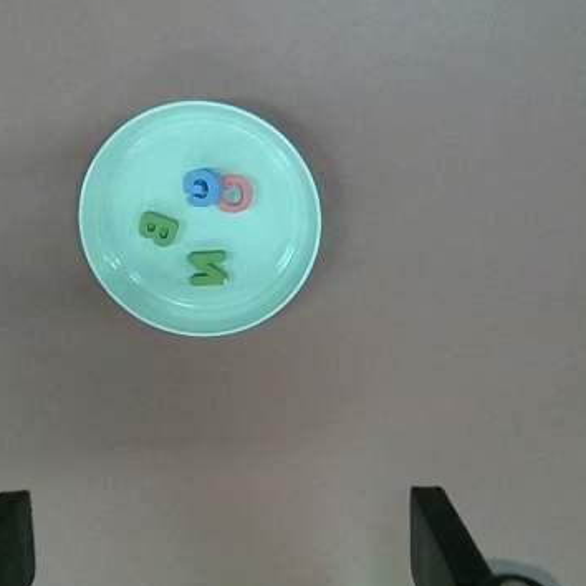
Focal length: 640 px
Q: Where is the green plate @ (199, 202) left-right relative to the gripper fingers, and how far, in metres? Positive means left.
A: 0.039
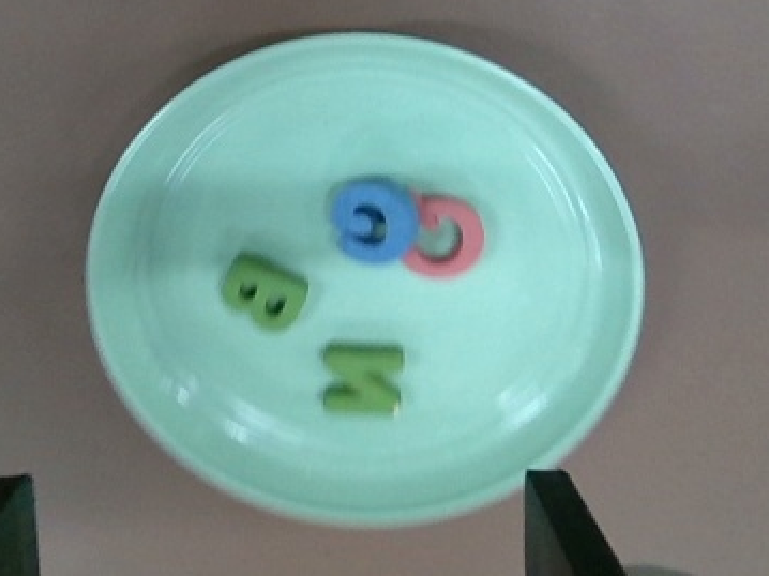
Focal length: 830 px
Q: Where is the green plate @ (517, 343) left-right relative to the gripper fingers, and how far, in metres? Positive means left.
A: -0.083
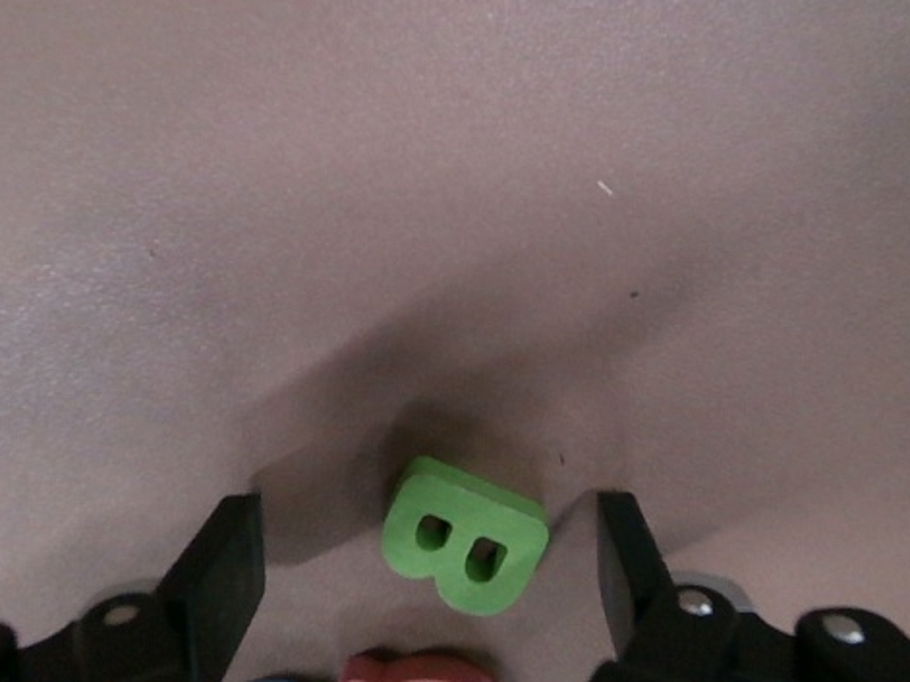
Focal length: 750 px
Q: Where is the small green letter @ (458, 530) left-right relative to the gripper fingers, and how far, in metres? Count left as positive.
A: -0.007
